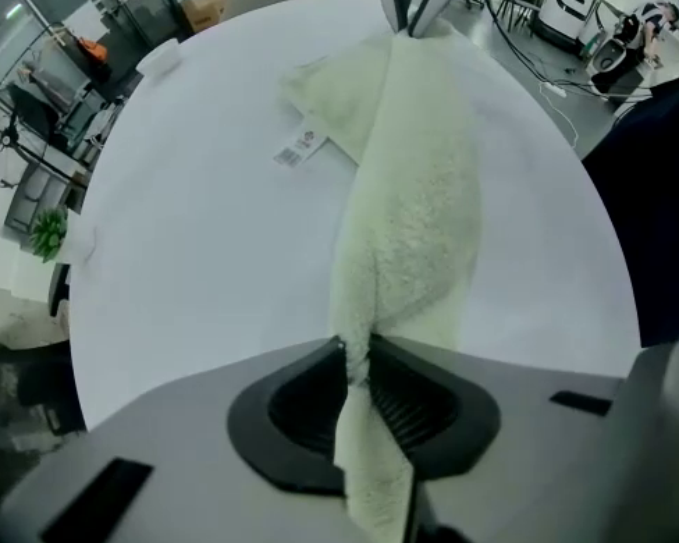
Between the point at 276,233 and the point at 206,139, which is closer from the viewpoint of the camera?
the point at 276,233

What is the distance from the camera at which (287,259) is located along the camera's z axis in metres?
0.149

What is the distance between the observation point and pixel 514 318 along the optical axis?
0.122 meters

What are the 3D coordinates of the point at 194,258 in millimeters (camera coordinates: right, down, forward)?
(-123, -8, 159)

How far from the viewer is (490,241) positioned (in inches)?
5.19

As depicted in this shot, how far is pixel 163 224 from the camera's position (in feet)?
0.558

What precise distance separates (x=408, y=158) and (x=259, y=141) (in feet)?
0.457

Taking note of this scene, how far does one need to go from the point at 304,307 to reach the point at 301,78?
238 mm

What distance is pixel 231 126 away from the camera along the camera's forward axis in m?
0.178

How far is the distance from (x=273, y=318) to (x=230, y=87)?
11.37 inches

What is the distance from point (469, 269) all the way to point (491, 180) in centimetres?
8.1

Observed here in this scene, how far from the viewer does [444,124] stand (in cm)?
13.6

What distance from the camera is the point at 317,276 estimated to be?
0.144m

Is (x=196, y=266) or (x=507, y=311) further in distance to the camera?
(x=196, y=266)

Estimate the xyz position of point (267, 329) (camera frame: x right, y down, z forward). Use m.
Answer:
(-0.050, 0.041, 0.143)

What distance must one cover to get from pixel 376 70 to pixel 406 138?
0.339ft

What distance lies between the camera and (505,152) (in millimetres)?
139

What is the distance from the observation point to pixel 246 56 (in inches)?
8.01

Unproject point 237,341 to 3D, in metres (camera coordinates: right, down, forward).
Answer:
(-0.074, 0.052, 0.145)

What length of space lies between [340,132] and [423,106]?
0.079m

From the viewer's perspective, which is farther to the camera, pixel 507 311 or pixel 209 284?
pixel 209 284
